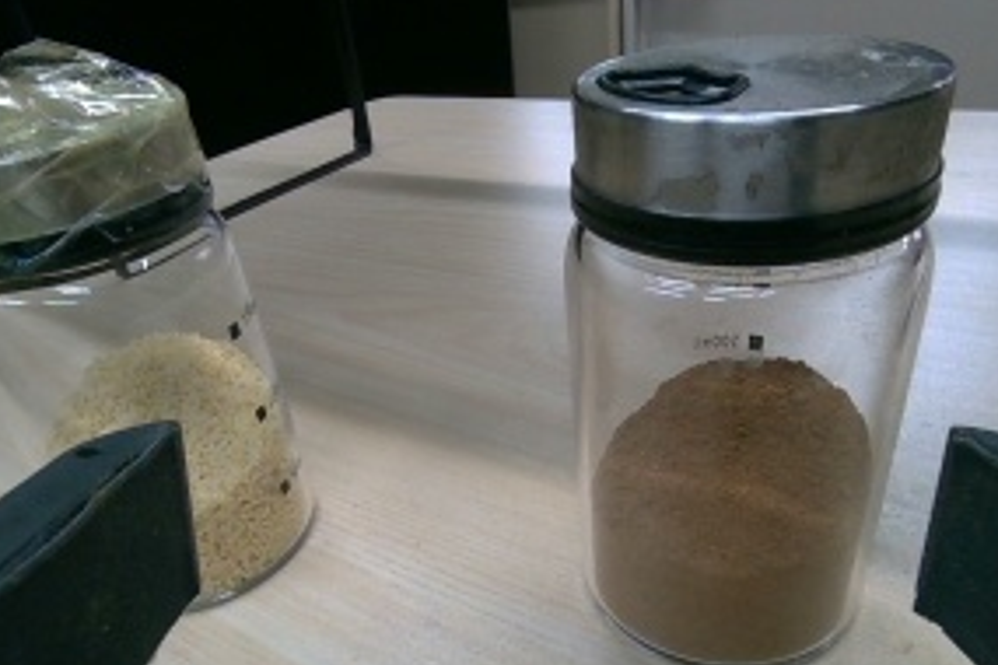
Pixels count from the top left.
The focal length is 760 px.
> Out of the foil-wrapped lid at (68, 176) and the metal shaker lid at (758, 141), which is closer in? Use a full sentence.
In the comparison between the foil-wrapped lid at (68, 176) and the metal shaker lid at (758, 141), the closer to the camera is the metal shaker lid.
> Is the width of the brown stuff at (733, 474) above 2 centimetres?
yes
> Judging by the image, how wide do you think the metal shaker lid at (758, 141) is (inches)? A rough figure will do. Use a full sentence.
To fit around the metal shaker lid at (758, 141), the fingers should spread 2 inches.
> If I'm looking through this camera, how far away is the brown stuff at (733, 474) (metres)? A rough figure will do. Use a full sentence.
The camera is separated from the brown stuff at (733, 474) by 0.12 metres.
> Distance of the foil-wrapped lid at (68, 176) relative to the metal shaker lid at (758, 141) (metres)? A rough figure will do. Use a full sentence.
Measured point to point, the metal shaker lid at (758, 141) and the foil-wrapped lid at (68, 176) are 0.11 metres apart.
